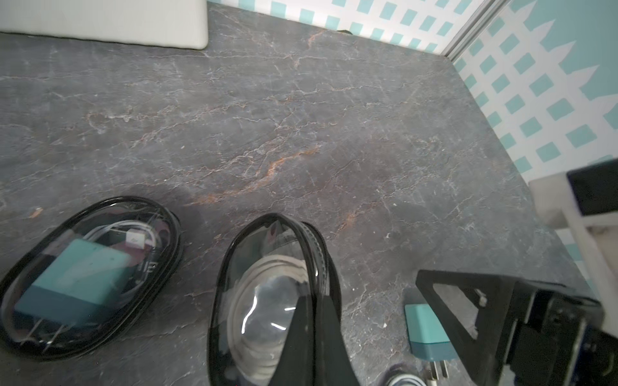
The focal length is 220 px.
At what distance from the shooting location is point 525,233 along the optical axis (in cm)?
37.2

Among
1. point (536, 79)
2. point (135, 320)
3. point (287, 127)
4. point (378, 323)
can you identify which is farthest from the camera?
point (536, 79)

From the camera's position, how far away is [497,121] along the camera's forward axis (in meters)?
0.52

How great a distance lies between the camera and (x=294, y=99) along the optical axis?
0.33 meters

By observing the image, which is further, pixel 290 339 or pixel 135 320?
pixel 135 320

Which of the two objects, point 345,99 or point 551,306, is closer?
point 551,306

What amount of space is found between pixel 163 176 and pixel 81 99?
0.12m

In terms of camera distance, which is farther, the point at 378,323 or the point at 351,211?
the point at 351,211

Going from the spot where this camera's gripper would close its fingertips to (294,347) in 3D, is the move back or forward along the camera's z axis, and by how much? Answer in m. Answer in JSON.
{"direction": "back", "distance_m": 0.029}

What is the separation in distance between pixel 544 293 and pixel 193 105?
1.149ft

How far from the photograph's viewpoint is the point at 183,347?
0.571 ft

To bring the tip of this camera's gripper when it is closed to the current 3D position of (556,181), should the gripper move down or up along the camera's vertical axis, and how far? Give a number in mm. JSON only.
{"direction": "up", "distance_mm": 54}

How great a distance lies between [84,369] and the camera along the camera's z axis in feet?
0.50

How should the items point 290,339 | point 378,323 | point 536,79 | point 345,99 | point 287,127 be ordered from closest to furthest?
point 290,339
point 378,323
point 287,127
point 345,99
point 536,79

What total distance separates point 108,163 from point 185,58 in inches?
6.54

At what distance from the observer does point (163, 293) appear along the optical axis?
0.18 m

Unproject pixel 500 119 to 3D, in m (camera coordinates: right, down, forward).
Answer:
(0.452, -0.152, 0.516)

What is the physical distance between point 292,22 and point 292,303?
460mm

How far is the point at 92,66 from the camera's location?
24.6 cm

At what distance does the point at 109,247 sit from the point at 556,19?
771 mm

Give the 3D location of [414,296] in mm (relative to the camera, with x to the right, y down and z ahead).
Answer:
(123, 122, 258)

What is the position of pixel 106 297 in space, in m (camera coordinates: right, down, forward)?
(-0.140, 0.070, 0.147)

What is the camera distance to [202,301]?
0.19 m

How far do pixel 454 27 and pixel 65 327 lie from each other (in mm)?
811

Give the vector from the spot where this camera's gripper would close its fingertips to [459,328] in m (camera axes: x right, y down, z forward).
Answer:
(0.108, 0.047, 0.063)

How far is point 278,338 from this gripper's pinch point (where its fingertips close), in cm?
2.0

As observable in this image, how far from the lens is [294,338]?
0.07 m
